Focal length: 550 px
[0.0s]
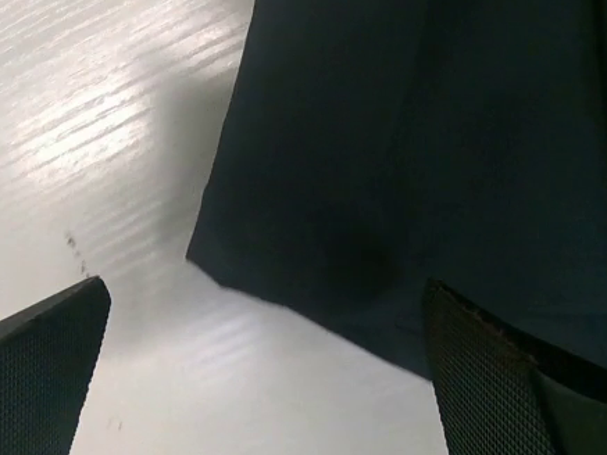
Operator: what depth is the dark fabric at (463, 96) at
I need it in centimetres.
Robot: 15.9cm
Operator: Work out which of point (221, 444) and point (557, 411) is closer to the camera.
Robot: point (557, 411)
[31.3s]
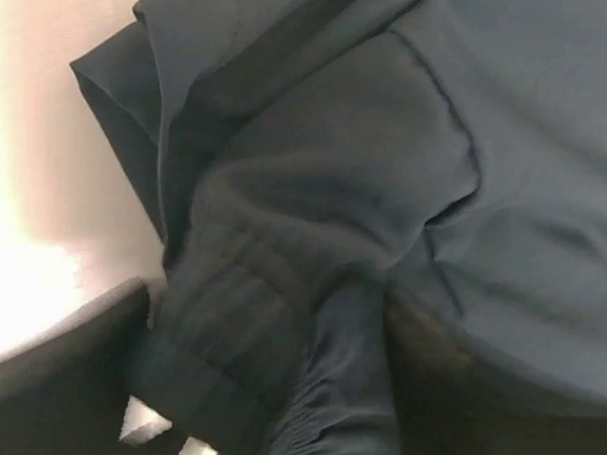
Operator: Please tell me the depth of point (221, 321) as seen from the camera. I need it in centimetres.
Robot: 12.4cm
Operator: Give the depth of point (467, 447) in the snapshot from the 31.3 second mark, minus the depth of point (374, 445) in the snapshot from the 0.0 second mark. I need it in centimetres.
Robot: -12.9cm
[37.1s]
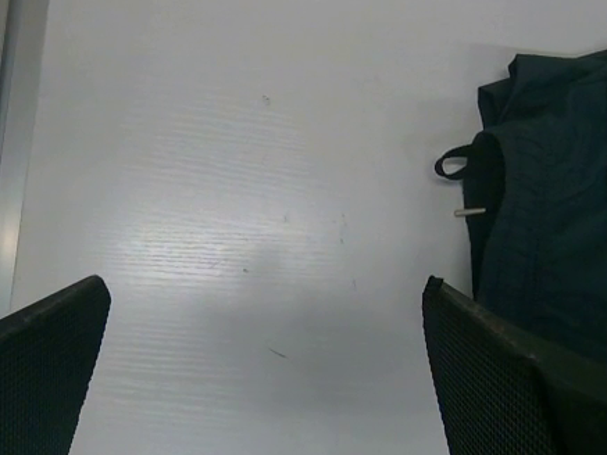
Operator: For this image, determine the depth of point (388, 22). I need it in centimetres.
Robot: 38.4cm
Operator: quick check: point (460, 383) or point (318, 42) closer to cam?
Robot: point (460, 383)
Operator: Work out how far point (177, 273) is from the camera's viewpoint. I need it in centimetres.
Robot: 35.7cm
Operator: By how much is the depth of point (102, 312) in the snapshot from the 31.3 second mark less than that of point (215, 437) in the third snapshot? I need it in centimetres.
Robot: 23.4cm
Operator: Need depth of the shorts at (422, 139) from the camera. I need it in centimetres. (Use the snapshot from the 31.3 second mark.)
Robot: 14.9cm
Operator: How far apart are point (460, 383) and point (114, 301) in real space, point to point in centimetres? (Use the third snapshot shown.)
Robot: 28.1cm
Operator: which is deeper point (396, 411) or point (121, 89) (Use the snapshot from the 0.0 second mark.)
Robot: point (396, 411)
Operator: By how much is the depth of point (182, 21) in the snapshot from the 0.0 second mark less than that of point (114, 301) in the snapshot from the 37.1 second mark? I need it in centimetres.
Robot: 19.9cm
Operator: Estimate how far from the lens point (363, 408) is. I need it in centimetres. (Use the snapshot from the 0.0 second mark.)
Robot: 20.2cm
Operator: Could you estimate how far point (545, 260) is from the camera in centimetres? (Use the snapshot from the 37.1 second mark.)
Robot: 33.3cm
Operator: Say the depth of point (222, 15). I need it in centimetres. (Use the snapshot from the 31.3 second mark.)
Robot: 13.2cm
